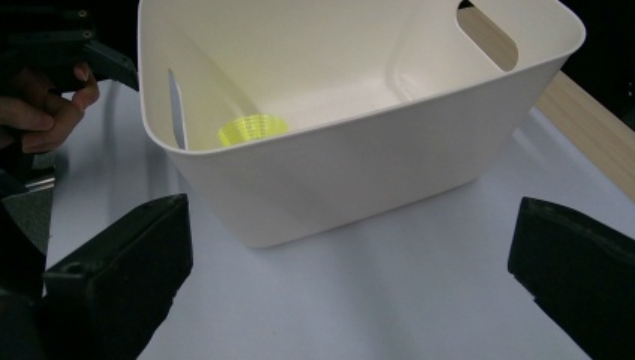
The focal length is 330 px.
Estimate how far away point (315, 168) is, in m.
0.188
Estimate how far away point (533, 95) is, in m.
0.203
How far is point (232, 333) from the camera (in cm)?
24.6
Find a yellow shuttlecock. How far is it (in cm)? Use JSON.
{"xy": [256, 126], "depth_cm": 28.2}
